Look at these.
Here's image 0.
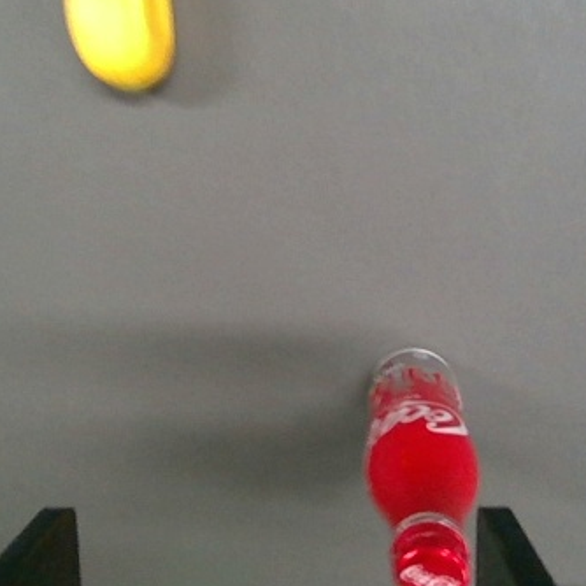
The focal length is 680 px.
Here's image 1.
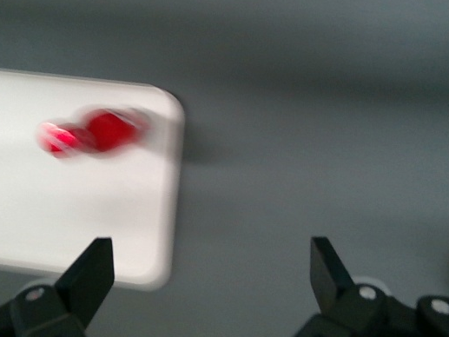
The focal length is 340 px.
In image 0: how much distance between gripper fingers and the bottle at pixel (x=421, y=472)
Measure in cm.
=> Close to 12.5 cm.
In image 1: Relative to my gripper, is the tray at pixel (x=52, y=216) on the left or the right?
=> I'd say left.
